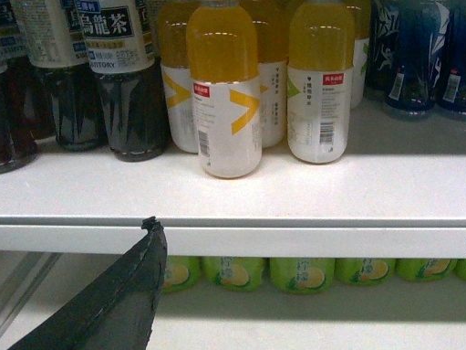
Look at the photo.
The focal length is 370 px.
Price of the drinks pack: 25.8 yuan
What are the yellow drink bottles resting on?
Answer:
A white shelf
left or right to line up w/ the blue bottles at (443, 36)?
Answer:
right
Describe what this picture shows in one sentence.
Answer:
Bottles of yellow and dark drinks stand on a white shelf beside some blue containers, with green-topped items on a lower level and a dark gripper part at the lower left.
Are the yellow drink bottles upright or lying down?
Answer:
Upright
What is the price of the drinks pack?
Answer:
25.8 yuan
